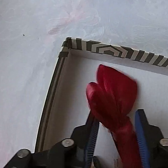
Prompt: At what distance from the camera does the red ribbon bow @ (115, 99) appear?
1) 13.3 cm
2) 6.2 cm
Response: 1) 13.3 cm

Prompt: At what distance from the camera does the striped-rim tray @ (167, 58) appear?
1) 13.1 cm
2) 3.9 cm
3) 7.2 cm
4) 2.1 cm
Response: 1) 13.1 cm

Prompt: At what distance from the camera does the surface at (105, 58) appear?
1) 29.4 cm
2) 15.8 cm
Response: 2) 15.8 cm

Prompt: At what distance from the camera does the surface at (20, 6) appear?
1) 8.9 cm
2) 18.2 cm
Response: 2) 18.2 cm

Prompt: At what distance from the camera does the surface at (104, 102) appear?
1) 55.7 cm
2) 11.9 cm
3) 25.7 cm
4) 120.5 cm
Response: 2) 11.9 cm

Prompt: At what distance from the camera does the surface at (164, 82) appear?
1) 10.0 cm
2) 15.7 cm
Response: 2) 15.7 cm

